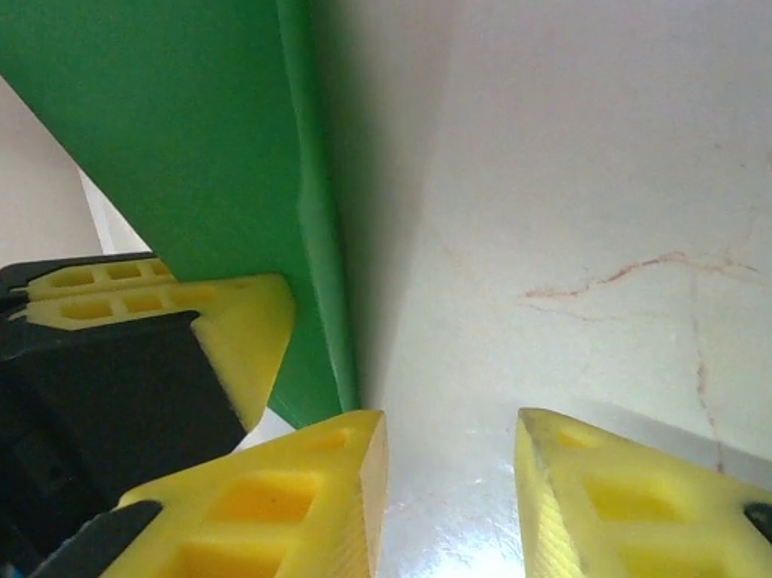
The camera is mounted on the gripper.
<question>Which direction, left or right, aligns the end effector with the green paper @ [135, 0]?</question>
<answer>Should be left.</answer>
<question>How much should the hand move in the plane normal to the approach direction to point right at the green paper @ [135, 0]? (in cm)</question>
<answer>Move the gripper 7.0 centimeters left and 5.8 centimeters up.</answer>
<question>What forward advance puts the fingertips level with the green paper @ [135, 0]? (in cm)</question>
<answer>6.9 centimeters ahead.</answer>
